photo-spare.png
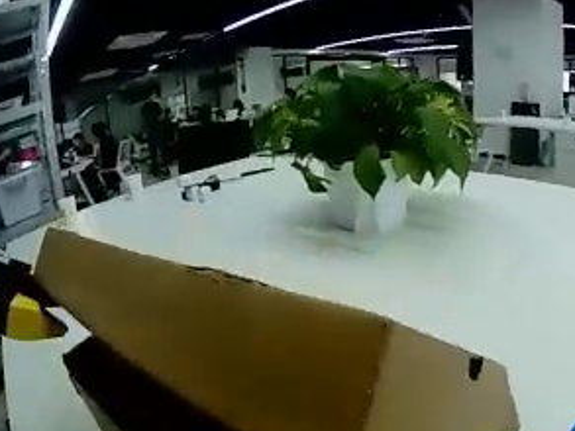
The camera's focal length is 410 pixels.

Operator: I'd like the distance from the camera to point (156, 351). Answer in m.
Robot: 0.131 meters.
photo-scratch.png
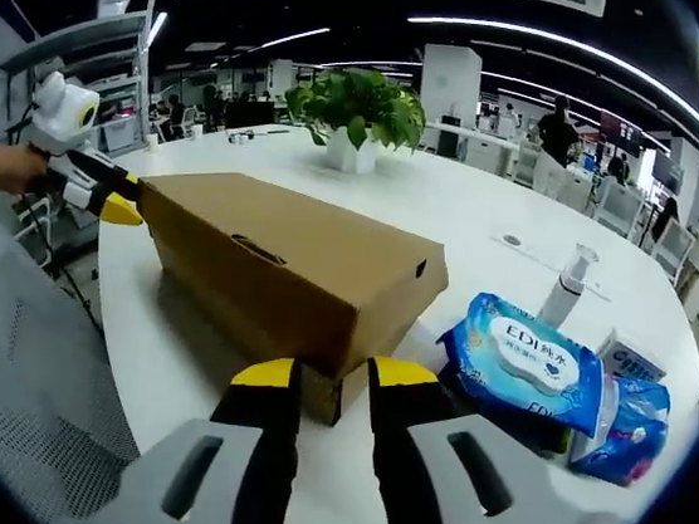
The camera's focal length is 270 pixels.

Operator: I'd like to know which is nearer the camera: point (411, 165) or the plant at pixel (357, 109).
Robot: The plant at pixel (357, 109).
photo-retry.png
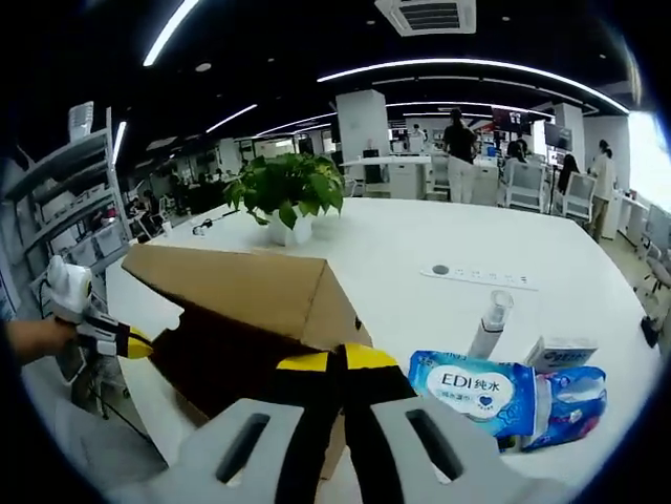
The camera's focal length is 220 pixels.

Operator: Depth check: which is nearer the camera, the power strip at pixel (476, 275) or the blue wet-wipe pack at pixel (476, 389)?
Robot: The blue wet-wipe pack.
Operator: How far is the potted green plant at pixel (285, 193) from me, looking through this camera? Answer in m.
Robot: 0.583 meters.
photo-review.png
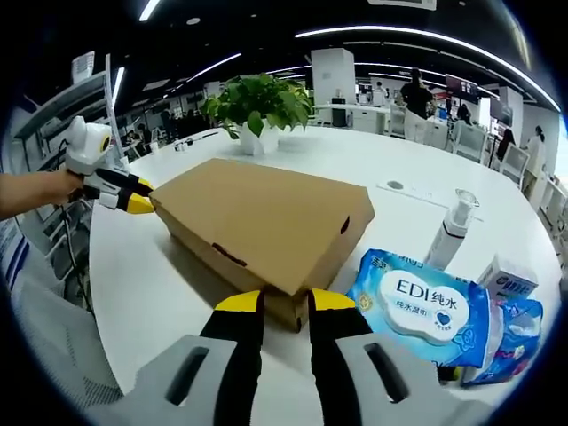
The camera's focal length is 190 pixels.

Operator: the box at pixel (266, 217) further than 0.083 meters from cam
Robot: Yes.
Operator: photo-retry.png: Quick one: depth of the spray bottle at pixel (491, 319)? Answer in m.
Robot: 0.198 meters.
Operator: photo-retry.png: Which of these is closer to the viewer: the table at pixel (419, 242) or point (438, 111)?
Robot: The table at pixel (419, 242).
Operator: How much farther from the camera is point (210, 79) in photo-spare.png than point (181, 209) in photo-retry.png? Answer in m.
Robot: 1.804 meters.
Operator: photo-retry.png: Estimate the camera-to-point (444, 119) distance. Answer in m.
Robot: 5.099 meters.
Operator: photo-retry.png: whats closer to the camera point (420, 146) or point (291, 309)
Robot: Point (291, 309).
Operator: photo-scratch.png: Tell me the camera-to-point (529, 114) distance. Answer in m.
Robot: 4.512 meters.
